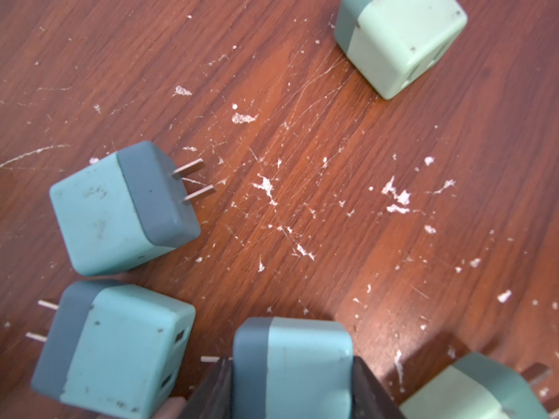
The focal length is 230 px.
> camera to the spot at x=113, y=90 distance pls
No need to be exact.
Maybe 132 mm.
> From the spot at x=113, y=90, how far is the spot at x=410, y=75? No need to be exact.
That's roughly 151 mm.
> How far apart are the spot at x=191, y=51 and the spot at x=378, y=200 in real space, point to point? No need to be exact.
Just about 125 mm.
